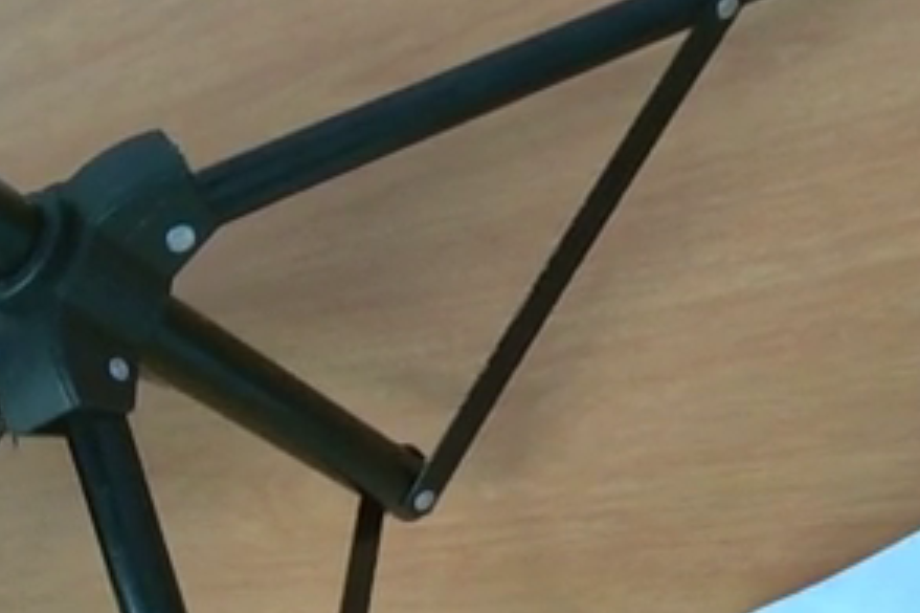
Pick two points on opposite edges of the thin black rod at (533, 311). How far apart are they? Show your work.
Physical size ≈ 15.7 cm
Edge pixels: (421, 493), (725, 1)
Apparent size = √((725 − 421)² + (493 − 1)²) = 578 px
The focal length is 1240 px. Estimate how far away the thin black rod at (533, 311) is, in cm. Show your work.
Depth = focal length × physical size ÷ apparent size = 1240 × 15.7 ÷ 578 = 33.7 cm
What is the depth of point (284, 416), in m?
0.309
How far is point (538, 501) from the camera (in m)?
0.385
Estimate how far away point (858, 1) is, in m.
0.399
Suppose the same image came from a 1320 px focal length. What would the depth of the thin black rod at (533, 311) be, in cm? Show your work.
Depth = focal length × physical size ÷ apparent size = 1320 × 15.7 ÷ 578 = 35.9 cm
